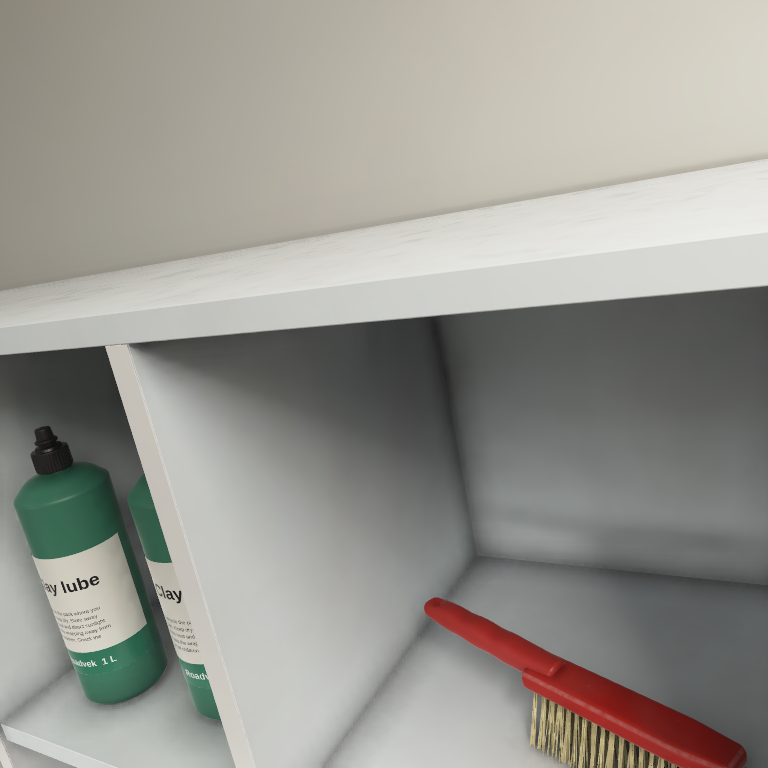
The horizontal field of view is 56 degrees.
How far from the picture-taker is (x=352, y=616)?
627mm

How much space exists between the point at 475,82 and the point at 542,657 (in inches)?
20.42

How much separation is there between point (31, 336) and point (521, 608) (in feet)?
1.735

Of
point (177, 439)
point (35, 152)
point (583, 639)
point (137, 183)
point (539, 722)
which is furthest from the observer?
point (35, 152)

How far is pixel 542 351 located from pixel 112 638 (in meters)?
0.513

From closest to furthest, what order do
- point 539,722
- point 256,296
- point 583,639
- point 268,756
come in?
point 256,296, point 268,756, point 539,722, point 583,639

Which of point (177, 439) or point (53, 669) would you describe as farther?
point (53, 669)

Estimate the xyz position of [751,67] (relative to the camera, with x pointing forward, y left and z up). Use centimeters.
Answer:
(57.4, -29.5, 25.4)

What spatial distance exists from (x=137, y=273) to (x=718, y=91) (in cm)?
61.0

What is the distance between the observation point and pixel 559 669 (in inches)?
21.64

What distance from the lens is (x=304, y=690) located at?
1.859 ft

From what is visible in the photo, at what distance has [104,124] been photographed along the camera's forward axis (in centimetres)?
93.3

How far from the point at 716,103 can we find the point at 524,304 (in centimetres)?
41.7

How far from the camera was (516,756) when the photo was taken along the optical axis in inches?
21.91

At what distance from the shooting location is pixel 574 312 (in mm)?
700

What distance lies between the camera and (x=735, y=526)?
27.25 inches

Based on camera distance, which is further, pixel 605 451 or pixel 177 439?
pixel 605 451

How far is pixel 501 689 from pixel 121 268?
2.438 feet

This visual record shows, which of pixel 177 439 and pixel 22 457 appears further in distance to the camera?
pixel 22 457

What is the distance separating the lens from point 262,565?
529 millimetres

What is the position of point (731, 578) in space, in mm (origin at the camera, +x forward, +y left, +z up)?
(711, -346, -193)

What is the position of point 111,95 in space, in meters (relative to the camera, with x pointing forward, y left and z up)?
(0.911, 0.347, 0.368)

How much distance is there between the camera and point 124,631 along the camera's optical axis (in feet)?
2.310
